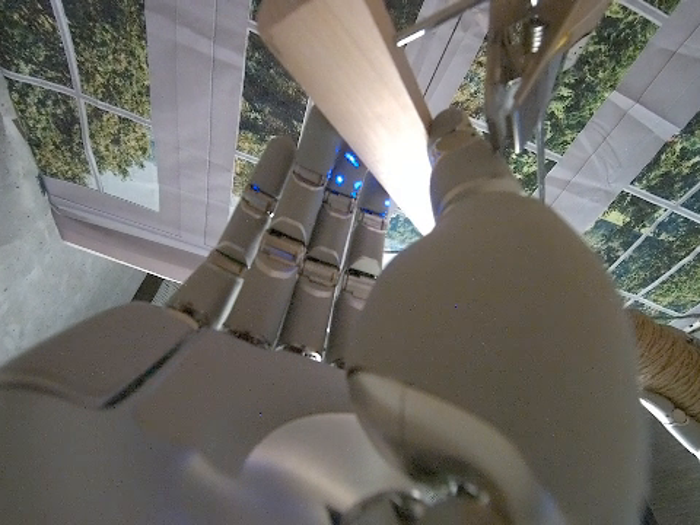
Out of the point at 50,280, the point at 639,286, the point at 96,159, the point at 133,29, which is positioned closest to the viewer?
the point at 133,29

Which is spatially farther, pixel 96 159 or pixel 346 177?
pixel 96 159

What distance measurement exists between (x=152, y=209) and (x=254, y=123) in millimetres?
330

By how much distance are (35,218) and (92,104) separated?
42.5 cm

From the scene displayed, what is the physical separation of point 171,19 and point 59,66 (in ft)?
0.739

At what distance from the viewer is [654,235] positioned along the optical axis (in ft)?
2.320

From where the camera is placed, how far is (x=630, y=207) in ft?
2.192

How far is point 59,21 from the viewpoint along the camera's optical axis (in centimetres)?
49.8

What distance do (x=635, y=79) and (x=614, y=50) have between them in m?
0.063

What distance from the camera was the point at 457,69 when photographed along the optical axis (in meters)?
0.519

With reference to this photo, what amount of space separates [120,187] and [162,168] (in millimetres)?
122

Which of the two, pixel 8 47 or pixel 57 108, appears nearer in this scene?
pixel 8 47

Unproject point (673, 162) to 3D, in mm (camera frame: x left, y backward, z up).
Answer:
(-582, -615, 166)

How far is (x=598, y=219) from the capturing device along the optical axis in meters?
0.684

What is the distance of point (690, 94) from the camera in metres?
0.547

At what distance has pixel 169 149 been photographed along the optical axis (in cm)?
62.8

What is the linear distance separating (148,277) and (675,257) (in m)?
1.916

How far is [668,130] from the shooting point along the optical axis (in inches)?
22.84

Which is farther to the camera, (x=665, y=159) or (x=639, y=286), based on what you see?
(x=639, y=286)

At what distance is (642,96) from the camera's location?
54.8 centimetres

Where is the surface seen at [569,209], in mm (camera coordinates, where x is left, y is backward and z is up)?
(-438, -671, 97)

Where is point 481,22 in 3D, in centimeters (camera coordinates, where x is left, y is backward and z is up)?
(-18.8, -48.2, 31.6)

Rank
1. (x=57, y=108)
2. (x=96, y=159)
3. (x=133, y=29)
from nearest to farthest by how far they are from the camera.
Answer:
(x=133, y=29)
(x=57, y=108)
(x=96, y=159)
